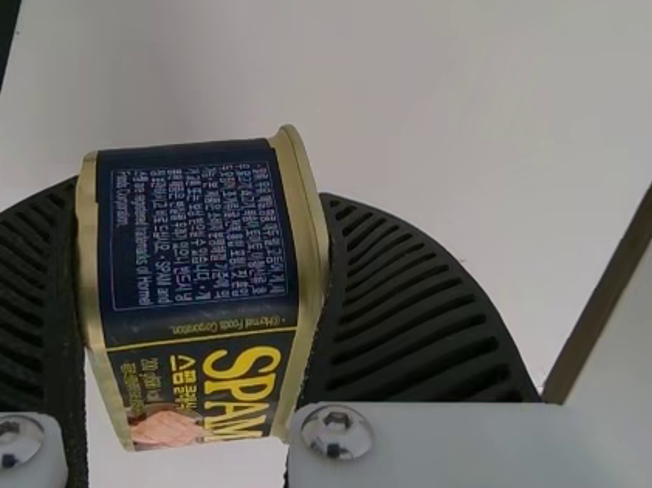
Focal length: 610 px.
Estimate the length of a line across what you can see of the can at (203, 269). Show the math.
True span ≈ 6.4 cm
Edge pixels: (194, 144), (217, 440)
Span in the image = √((217 - 194)² + (440 - 144)²) = 297 px
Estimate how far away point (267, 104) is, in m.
0.226
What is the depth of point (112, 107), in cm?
21.1
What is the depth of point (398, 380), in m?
0.078
